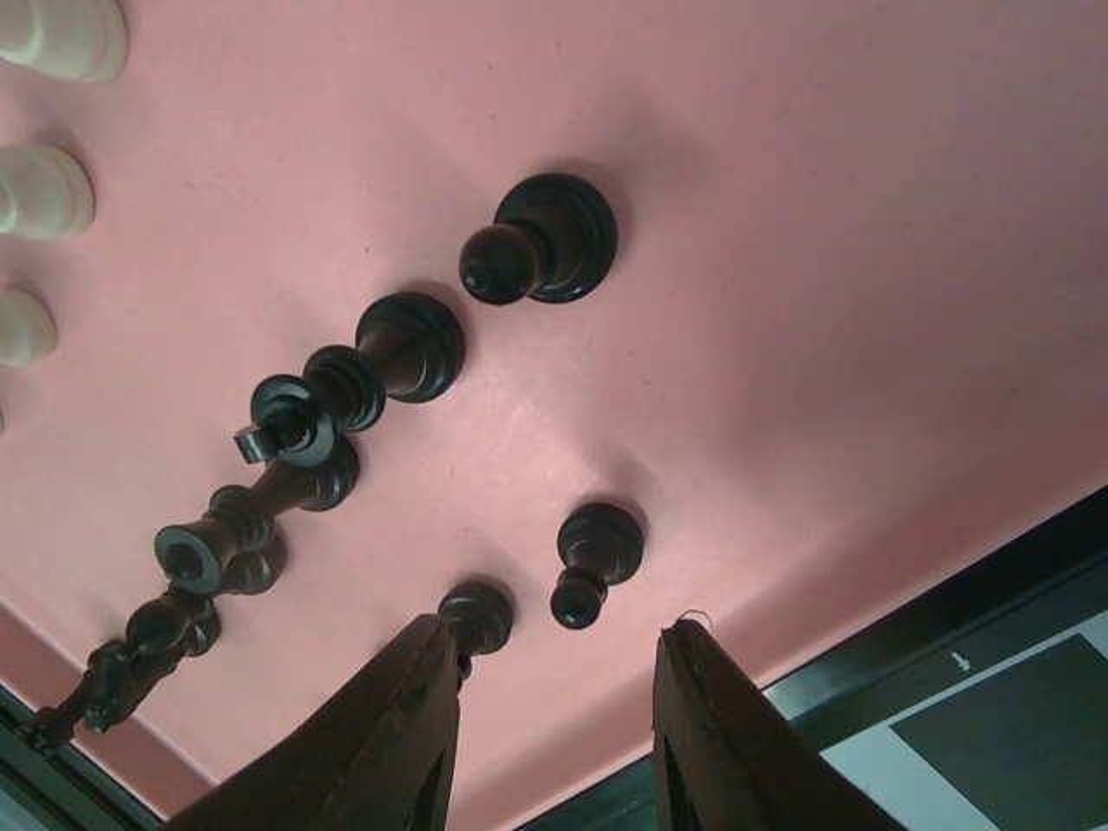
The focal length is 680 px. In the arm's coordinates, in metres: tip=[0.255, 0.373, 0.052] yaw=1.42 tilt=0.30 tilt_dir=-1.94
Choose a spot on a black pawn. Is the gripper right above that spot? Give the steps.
Black pawn: at (587, 560)
Going straight down, the gripper lands at: (595, 580)
Offset right in the picture: about -0.003 m
Offset up in the picture: about 0.000 m
Picture right, in the arm's axes = (cos(yaw), sin(yaw)) = (cos(1.42), sin(1.42)) = (0.150, 0.989)
Picture up, in the arm's axes = (-sin(yaw), cos(yaw)) = (-0.989, 0.150)
Move = offset right * picture right + offset up * picture up = -0.003 * (0.150, 0.989) + 0.000 * (-0.989, 0.150) = (0.000, -0.003) m
Goal = tip + move = (0.255, 0.373) + (0.000, -0.003) = (0.255, 0.370) m
Distance to move = sqrt(0.000^2 + (-0.003)^2) = 0.003 m
Lined up (within 0.02 m)? 0.003 < 0.02, so yes
